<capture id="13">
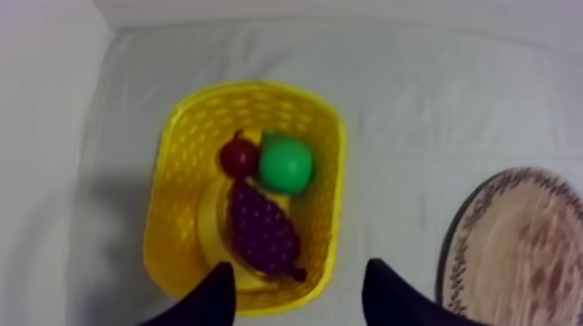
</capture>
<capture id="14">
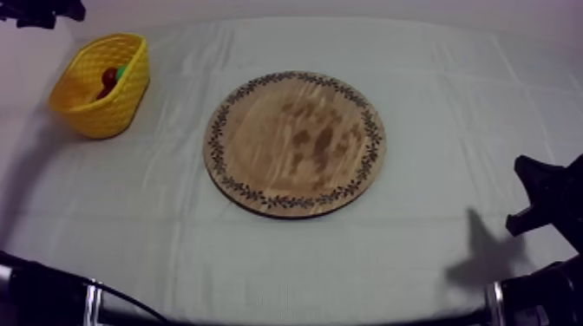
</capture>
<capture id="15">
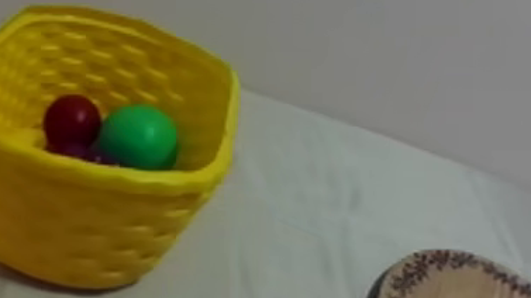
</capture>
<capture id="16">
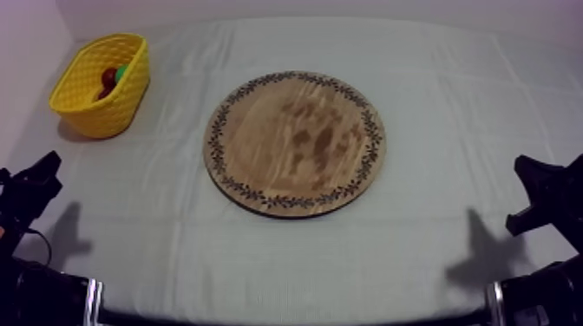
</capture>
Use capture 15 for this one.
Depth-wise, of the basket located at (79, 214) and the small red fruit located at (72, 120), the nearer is the basket.
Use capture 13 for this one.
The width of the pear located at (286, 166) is 66 mm.
